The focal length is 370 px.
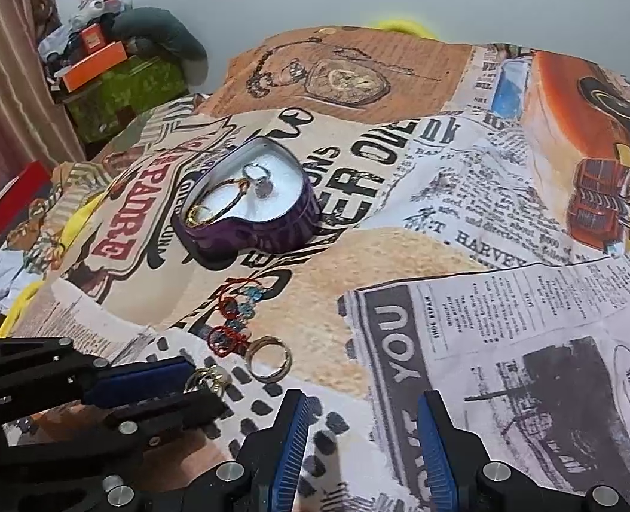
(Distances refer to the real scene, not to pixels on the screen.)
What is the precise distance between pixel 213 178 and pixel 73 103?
1.665 meters

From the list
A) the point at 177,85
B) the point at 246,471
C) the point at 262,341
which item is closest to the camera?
the point at 246,471

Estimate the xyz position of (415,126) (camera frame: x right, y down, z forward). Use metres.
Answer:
(0.099, -0.136, 0.355)

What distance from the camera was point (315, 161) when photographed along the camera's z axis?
0.315m

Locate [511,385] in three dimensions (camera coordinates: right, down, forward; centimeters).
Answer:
(10.0, 6.4, 16.1)

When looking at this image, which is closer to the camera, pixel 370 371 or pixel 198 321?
pixel 370 371

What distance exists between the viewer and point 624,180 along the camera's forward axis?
33.4 centimetres

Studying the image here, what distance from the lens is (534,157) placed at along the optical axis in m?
0.334

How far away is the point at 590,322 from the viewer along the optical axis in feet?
0.581

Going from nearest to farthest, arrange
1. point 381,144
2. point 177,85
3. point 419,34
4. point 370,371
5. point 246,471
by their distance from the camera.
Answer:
point 246,471, point 370,371, point 381,144, point 419,34, point 177,85

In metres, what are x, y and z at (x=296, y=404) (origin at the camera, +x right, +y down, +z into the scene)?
(-0.006, 0.043, 0.103)

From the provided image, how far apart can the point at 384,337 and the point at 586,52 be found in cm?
137.6

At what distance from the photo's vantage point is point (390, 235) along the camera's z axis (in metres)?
0.218

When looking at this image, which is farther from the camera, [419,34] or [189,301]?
[419,34]

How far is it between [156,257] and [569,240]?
0.326m

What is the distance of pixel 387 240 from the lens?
21.5 cm

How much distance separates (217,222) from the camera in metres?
0.252

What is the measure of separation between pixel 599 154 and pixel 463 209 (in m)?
0.330

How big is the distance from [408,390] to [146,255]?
0.245 m

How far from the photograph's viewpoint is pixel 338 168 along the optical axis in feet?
1.011

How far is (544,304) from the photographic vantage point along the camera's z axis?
188 mm

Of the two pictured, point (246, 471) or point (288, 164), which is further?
point (288, 164)

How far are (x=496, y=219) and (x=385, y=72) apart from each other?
0.441 metres
